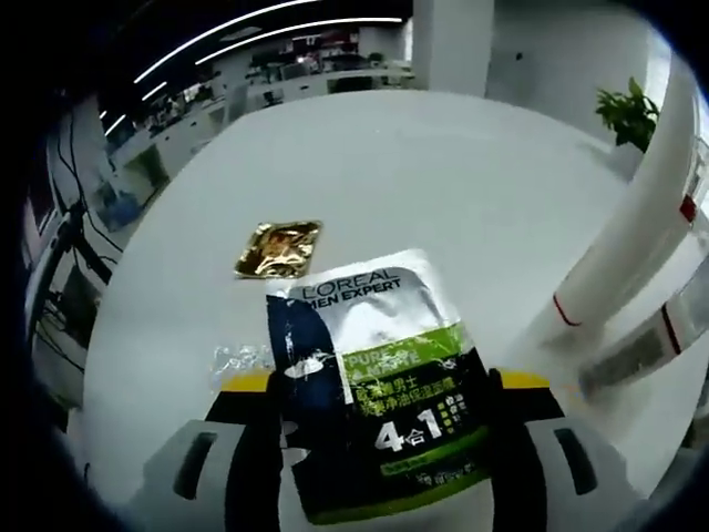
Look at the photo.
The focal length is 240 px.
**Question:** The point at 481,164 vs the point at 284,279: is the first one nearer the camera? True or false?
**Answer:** false

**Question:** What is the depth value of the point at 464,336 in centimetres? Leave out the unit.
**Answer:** 13.3

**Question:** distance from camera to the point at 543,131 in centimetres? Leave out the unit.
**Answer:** 49.9

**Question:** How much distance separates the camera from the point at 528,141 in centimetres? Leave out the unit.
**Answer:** 38.8

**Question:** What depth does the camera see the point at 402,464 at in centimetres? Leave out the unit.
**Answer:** 8.8

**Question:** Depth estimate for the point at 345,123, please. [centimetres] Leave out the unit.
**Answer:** 39.6

